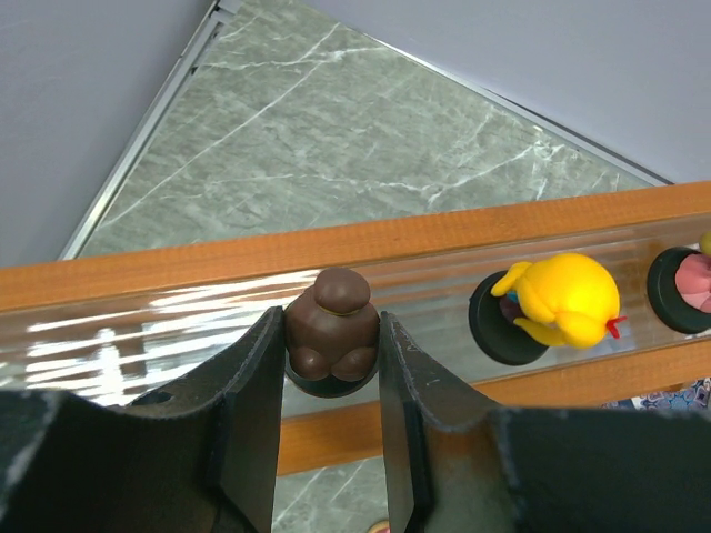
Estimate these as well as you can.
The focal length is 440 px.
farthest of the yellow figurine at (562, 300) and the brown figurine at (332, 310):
The yellow figurine.
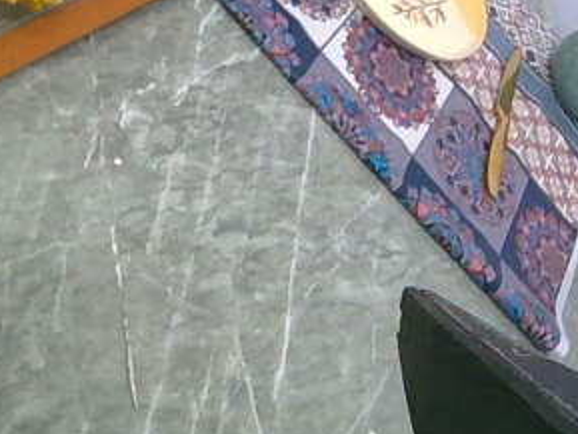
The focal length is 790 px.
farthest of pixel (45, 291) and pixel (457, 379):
Pixel (45, 291).
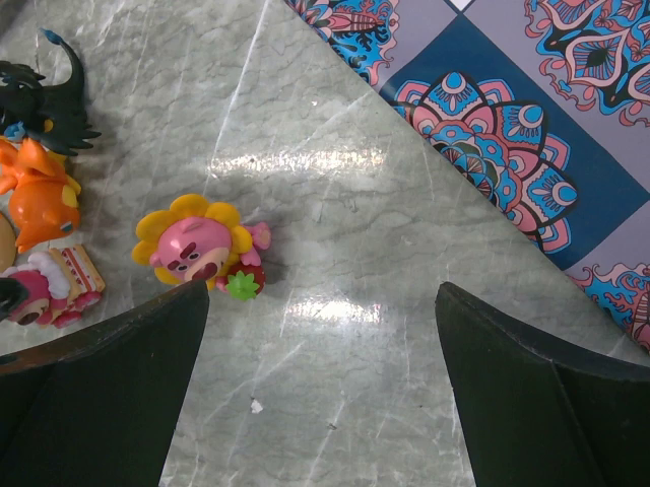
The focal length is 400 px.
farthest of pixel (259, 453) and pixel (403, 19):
Pixel (259, 453).
